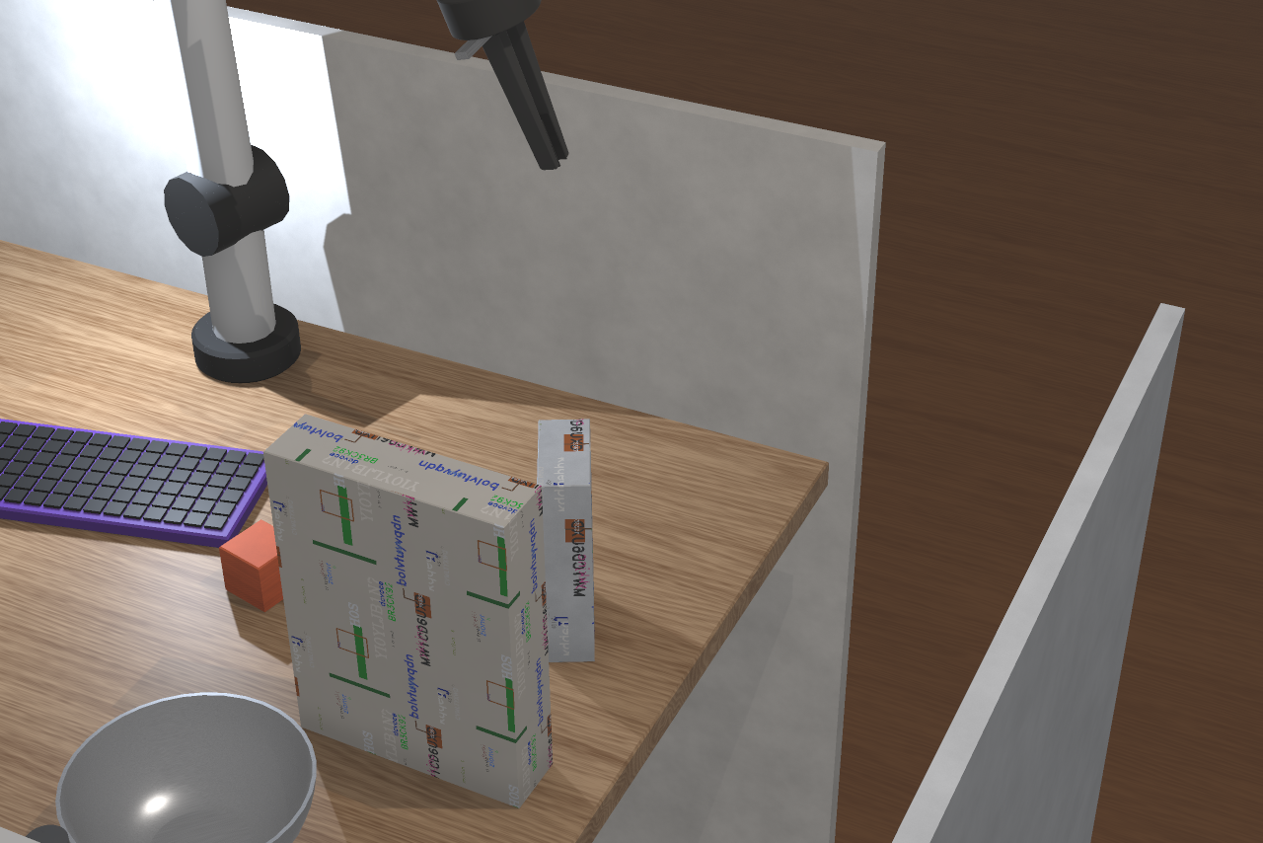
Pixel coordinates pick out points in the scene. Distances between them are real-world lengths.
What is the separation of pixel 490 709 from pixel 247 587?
32.8 centimetres

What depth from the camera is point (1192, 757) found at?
260.1cm

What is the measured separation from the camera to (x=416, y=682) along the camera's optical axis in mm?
1504

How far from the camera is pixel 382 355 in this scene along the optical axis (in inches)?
80.08

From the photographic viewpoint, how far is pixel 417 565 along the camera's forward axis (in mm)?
1433

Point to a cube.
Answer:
[253, 567]

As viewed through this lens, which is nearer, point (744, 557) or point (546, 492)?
point (546, 492)

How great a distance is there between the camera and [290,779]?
4.946 feet

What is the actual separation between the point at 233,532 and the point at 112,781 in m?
0.329

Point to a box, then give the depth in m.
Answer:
[567,537], 1.585 m

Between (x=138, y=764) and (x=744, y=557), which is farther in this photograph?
(x=744, y=557)

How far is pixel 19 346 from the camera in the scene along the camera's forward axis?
6.731 feet

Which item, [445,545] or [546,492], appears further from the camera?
[546,492]

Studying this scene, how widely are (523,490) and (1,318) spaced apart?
0.912 m

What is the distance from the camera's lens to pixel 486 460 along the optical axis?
188.9cm

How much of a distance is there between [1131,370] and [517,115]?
1.685ft

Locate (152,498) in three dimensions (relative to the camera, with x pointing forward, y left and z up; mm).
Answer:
(1818, 428, -69)

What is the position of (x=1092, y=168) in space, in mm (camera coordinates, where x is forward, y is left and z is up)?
(3890, -883, 484)

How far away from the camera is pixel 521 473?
6.142 ft
